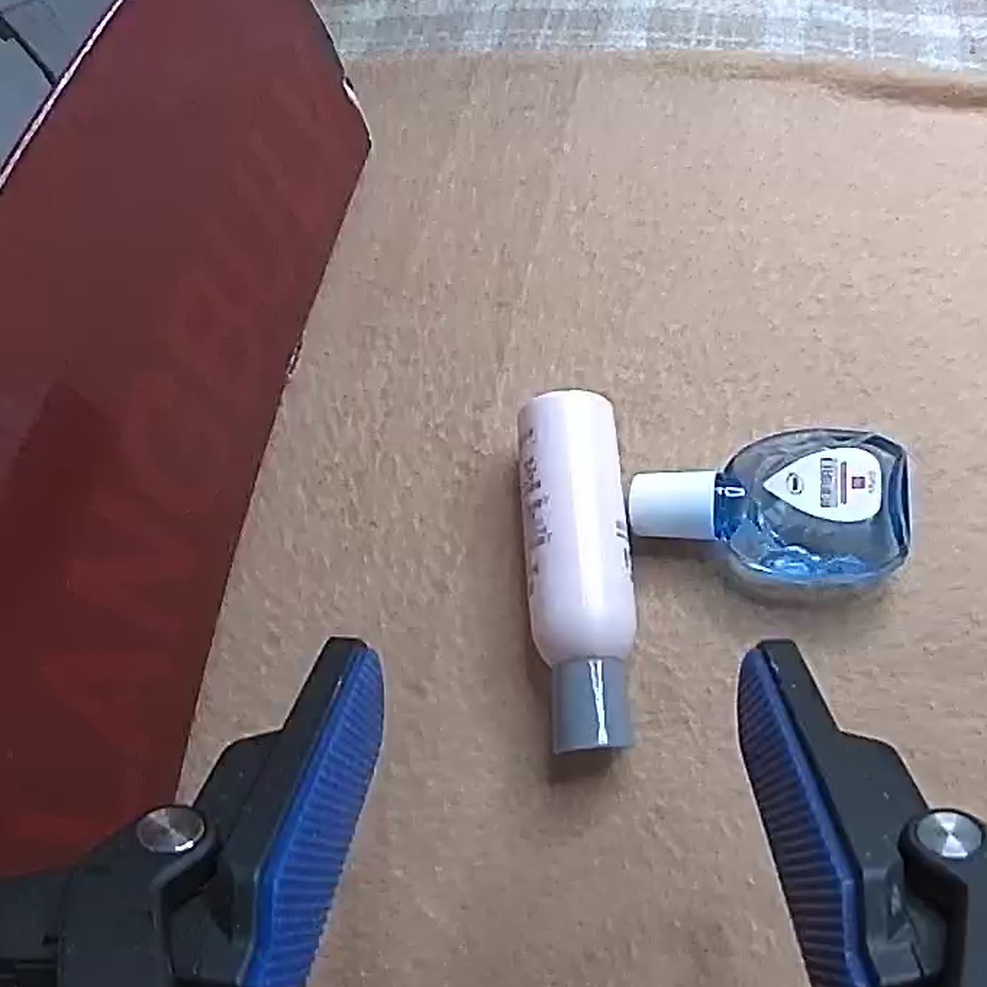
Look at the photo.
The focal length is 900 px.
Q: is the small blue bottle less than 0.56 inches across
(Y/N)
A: N
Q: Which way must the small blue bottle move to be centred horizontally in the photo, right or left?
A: left
